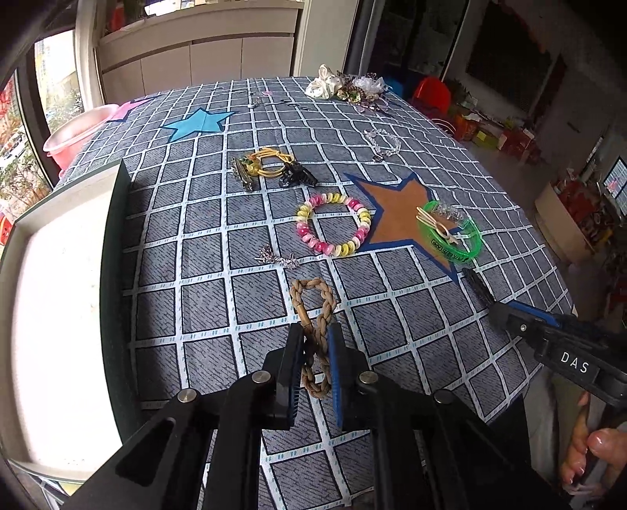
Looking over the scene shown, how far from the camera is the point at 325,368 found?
118 mm

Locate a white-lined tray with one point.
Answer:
[51,322]

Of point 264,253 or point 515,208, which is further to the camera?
point 515,208

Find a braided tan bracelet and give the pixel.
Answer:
(314, 314)

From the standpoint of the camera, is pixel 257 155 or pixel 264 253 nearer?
pixel 264 253

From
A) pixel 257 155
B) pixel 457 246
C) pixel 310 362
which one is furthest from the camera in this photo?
pixel 257 155

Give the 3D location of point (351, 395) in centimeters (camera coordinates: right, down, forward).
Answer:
(1.1, 4.1, 7.0)

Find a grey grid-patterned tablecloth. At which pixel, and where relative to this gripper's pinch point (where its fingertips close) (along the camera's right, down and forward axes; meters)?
(220,243), offset (-0.076, -0.054, 0.050)

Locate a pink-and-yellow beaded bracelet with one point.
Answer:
(333,230)

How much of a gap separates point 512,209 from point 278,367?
0.427 meters

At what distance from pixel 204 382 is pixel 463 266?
24.0 centimetres

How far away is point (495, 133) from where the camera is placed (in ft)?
6.589

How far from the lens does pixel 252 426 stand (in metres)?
0.054

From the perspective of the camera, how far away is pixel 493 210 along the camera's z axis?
27.9 centimetres

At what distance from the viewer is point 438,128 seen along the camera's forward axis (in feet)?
1.413

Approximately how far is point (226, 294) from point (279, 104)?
1.208 ft

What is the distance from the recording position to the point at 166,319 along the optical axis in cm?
14.1

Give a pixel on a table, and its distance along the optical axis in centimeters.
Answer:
(412, 322), 16.9 centimeters

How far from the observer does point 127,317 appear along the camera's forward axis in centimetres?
13.5

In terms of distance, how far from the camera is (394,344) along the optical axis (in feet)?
0.516

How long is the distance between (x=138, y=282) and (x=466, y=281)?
28.6cm

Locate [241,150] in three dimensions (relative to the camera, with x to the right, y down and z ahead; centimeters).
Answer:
(-9.0, -14.1, 25.7)
